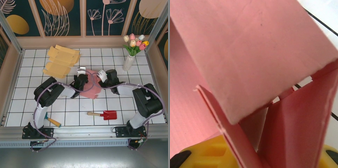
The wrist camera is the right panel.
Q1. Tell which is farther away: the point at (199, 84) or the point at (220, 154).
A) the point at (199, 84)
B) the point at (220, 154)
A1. A

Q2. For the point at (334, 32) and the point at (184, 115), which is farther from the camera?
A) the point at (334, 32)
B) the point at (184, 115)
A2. A

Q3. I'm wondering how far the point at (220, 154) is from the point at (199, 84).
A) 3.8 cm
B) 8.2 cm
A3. B

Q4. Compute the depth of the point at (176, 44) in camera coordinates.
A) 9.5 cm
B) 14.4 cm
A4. B

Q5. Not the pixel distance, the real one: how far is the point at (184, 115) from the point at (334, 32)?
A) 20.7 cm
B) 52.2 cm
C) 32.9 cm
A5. A

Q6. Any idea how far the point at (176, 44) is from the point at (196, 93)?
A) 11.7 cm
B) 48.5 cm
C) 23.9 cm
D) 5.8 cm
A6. D

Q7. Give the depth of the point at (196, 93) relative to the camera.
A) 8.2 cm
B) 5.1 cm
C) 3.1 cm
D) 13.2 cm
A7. D

